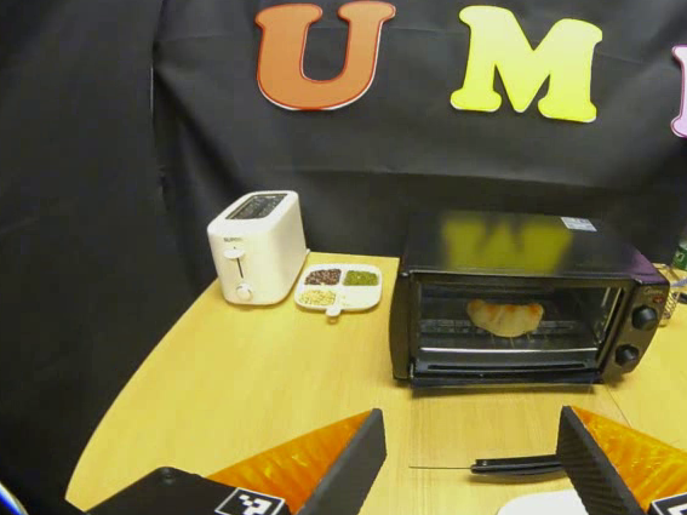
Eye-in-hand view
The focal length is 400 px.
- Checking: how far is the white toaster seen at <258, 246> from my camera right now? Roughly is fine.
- 60 cm.
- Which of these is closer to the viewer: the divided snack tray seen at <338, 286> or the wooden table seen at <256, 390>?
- The wooden table.
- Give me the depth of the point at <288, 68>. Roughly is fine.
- 75 cm.
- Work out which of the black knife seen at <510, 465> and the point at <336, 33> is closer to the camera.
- The black knife seen at <510, 465>.
